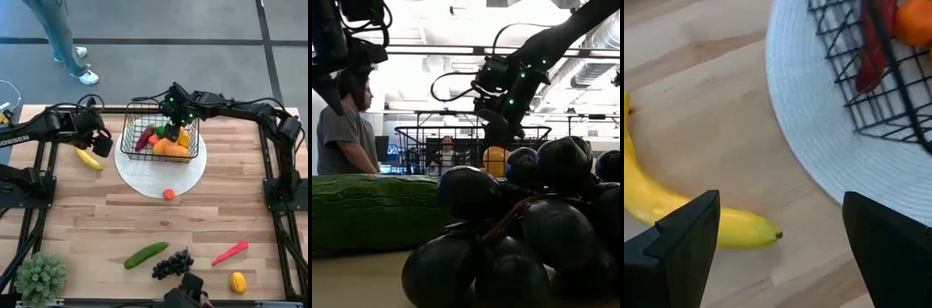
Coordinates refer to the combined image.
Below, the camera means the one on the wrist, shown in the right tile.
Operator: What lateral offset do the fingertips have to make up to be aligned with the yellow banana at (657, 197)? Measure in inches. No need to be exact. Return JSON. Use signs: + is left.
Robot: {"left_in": 4}
